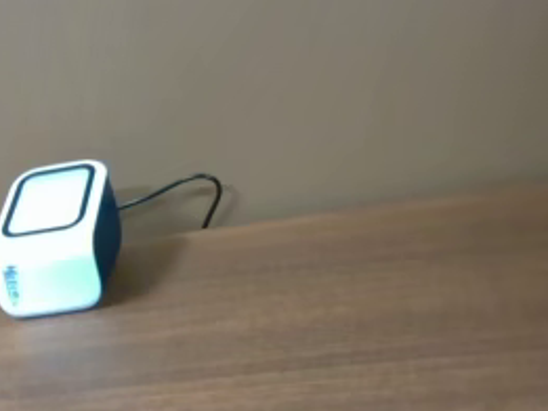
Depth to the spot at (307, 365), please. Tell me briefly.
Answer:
42.3 centimeters from the camera.
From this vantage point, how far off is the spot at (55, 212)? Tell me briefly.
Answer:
Roughly 55.4 centimeters from the viewpoint.
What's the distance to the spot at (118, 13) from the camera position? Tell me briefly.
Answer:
About 58.8 centimeters from the camera.
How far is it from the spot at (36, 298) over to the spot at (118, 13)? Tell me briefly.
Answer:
~24.9 centimeters
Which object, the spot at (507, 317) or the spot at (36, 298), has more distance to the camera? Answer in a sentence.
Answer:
The spot at (36, 298) sits farther back.
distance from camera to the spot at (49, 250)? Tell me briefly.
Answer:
Roughly 52.6 centimeters.
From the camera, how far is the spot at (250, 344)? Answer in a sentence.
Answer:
I'd estimate 45.4 centimeters.
